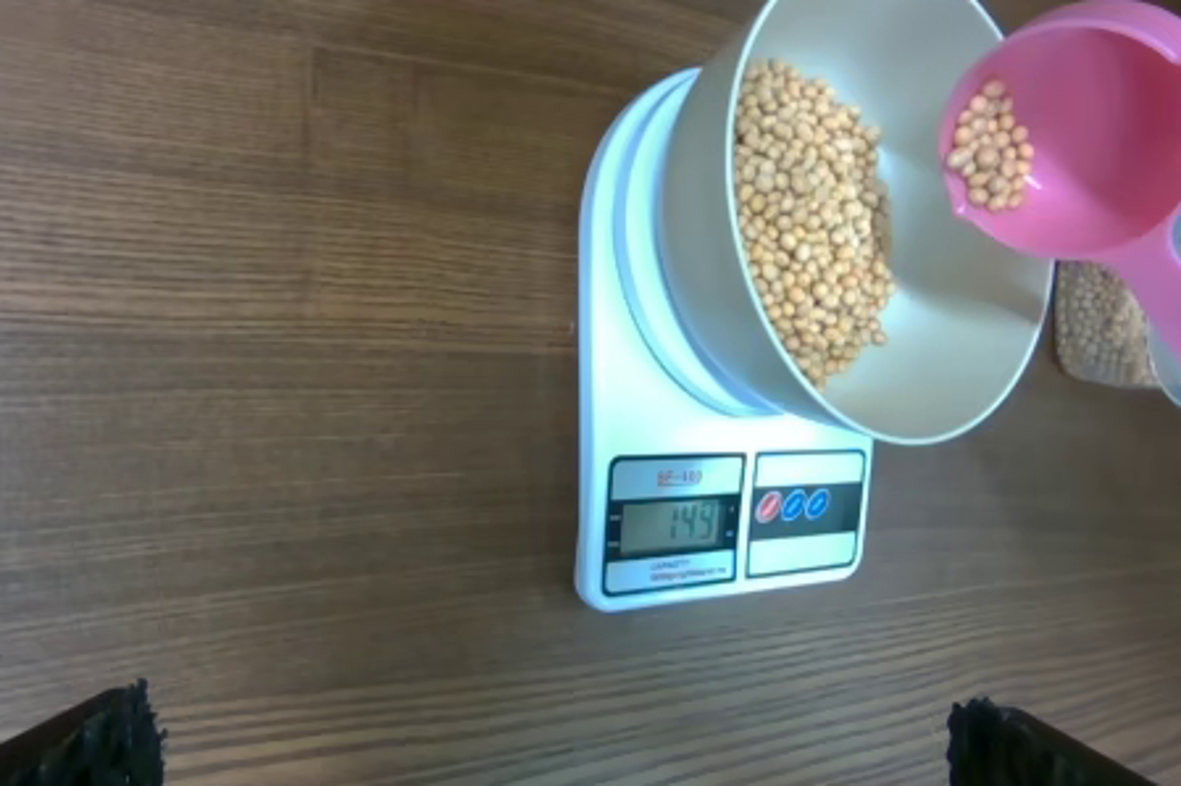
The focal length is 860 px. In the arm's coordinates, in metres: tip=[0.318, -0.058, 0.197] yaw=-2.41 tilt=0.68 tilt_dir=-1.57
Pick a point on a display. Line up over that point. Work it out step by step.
Display: at (664, 527)
Where the gripper would land: (266, 554)
Error right in the image ~ 0.148 m
Error up in the image ~ 0.007 m
Image right, in the arm's axes = (cos(yaw), sin(yaw)) = (cos(-2.41), sin(-2.41)) = (-0.744, -0.668)
Image up, in the arm's axes = (-sin(yaw), cos(yaw)) = (0.668, -0.744)
Move = error right * image right + error up * image up = 0.148 * (-0.744, -0.668) + 0.007 * (0.668, -0.744) = (-0.105, -0.104) m
Goal = tip + move = (0.318, -0.058) + (-0.105, -0.104) = (0.213, -0.162) m
Distance to move = sqrt((-0.105)**2 + (-0.104)**2) = 0.148 m
Already lined up (within 0.02 m)? 0.148 >= 0.02, so no
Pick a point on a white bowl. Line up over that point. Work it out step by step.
White bowl: at (879, 27)
Where the gripper would land: (266, 554)
Error right in the image ~ 0.201 m
Error up in the image ~ 0.196 m
Image right, in the arm's axes = (cos(yaw), sin(yaw)) = (cos(-2.41), sin(-2.41)) = (-0.744, -0.668)
Image up, in the arm's axes = (-sin(yaw), cos(yaw)) = (0.668, -0.744)
Move = error right * image right + error up * image up = 0.201 * (-0.744, -0.668) + 0.196 * (0.668, -0.744) = (-0.019, -0.280) m
Goal = tip + move = (0.318, -0.058) + (-0.019, -0.280) = (0.299, -0.338) m
Distance to move = sqrt((-0.019)**2 + (-0.280)**2) = 0.281 m
Already lined up (within 0.02 m)? 0.281 >= 0.02, so no
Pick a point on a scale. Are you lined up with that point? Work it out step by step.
Scale: at (722, 485)
Where the gripper would land: (266, 554)
Error right in the image ~ 0.175 m
Error up in the image ~ 0.024 m
Image right, in the arm's axes = (cos(yaw), sin(yaw)) = (cos(-2.41), sin(-2.41)) = (-0.744, -0.668)
Image up, in the arm's axes = (-sin(yaw), cos(yaw)) = (0.668, -0.744)
Move = error right * image right + error up * image up = 0.175 * (-0.744, -0.668) + 0.024 * (0.668, -0.744) = (-0.114, -0.135) m
Goal = tip + move = (0.318, -0.058) + (-0.114, -0.135) = (0.204, -0.193) m
Distance to move = sqrt((-0.114)**2 + (-0.135)**2) = 0.177 m
Lined up (within 0.02 m)? 0.177 >= 0.02, so no
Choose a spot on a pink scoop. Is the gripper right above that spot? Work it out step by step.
Pink scoop: at (1108, 69)
Where the gripper would land: (266, 554)
Error right in the image ~ 0.198 m
Error up in the image ~ 0.145 m
Image right, in the arm's axes = (cos(yaw), sin(yaw)) = (cos(-2.41), sin(-2.41)) = (-0.744, -0.668)
Image up, in the arm's axes = (-sin(yaw), cos(yaw)) = (0.668, -0.744)
Move = error right * image right + error up * image up = 0.198 * (-0.744, -0.668) + 0.145 * (0.668, -0.744) = (-0.050, -0.240) m
Goal = tip + move = (0.318, -0.058) + (-0.050, -0.240) = (0.268, -0.298) m
Distance to move = sqrt((-0.050)**2 + (-0.240)**2) = 0.245 m
Lined up (within 0.02 m)? 0.245 >= 0.02, so no
